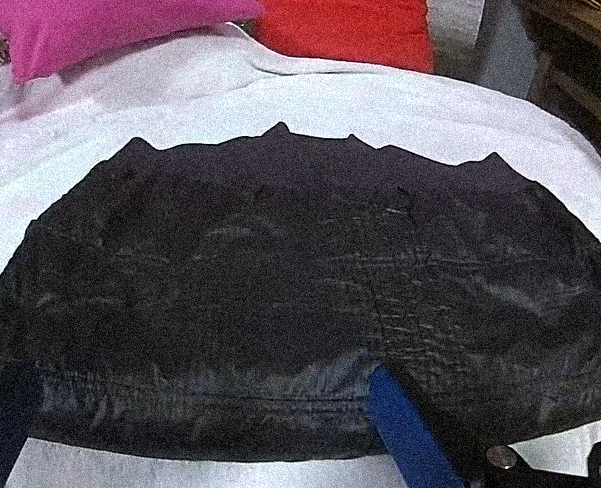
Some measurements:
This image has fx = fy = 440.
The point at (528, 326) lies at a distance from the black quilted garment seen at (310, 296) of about 153 millimeters.
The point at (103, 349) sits 219 millimeters from the camera.
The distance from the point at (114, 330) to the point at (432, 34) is 1064 millimeters.
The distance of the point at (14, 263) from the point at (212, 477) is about 200 millimeters.
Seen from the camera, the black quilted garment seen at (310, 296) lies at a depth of 274 millimeters.
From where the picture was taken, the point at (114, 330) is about 231 millimeters away.
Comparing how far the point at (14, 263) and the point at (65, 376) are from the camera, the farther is the point at (14, 263).
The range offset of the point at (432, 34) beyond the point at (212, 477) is 776 millimeters.
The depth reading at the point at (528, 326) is 268 millimeters.
